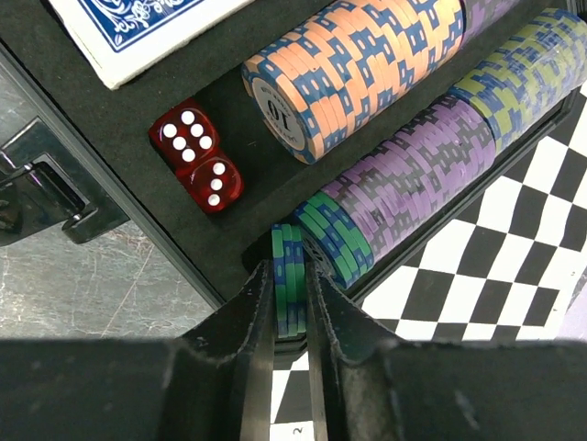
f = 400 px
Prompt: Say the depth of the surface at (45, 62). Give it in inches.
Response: It's 3.9 inches away.

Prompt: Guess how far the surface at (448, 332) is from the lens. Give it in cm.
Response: The surface at (448, 332) sits about 29.2 centimetres away.

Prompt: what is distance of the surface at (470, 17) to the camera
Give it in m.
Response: I'd say 0.133 metres.

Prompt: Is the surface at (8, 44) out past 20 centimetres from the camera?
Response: no

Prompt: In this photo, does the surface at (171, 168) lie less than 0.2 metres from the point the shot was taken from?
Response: yes

